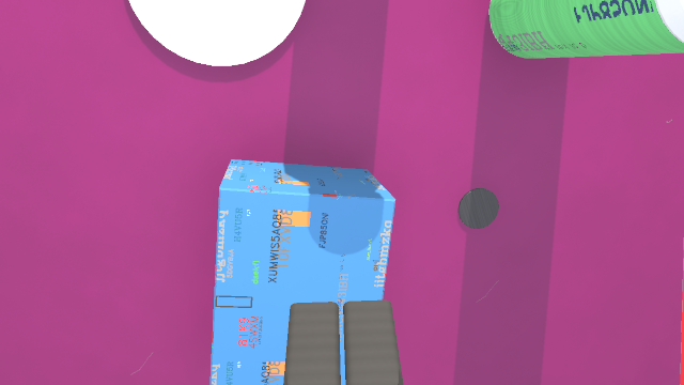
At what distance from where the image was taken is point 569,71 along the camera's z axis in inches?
11.80

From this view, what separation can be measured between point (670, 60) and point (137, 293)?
350mm

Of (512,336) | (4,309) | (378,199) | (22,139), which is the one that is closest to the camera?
(378,199)

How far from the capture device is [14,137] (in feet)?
0.875

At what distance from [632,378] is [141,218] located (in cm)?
35.1

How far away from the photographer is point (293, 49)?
27.5 cm

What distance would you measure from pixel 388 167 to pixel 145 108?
0.140m

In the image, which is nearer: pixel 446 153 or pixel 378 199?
pixel 378 199

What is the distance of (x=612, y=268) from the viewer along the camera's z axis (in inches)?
13.26

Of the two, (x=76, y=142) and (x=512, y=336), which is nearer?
(x=76, y=142)

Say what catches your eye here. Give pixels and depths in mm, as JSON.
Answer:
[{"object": "box", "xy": [291, 258], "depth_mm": 228}, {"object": "coin", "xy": [478, 208], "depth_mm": 311}]

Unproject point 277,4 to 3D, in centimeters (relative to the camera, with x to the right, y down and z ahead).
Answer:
(-3.4, -9.9, 26.5)

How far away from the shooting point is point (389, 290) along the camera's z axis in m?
0.318

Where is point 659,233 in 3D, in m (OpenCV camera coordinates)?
(0.212, 0.027, 0.335)

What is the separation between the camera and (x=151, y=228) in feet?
0.945

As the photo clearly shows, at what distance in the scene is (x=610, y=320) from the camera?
0.346 meters

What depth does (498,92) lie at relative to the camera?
11.69 inches

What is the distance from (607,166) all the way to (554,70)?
0.073 meters
